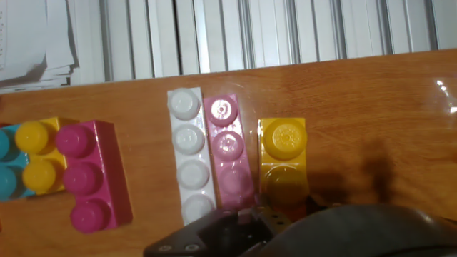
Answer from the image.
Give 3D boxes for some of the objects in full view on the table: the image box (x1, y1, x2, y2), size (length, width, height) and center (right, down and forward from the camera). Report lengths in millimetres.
- yellow toy brick: [15, 117, 79, 195], [61, 33, 58], [-149, 23, 284] mm
- magenta toy brick: [56, 121, 133, 233], [90, 31, 58], [-112, 40, 282] mm
- white toy brick: [168, 87, 216, 225], [112, 31, 38], [-32, 22, 291] mm
- magenta toy brick: [204, 94, 254, 209], [97, 31, 36], [1, 22, 291] mm

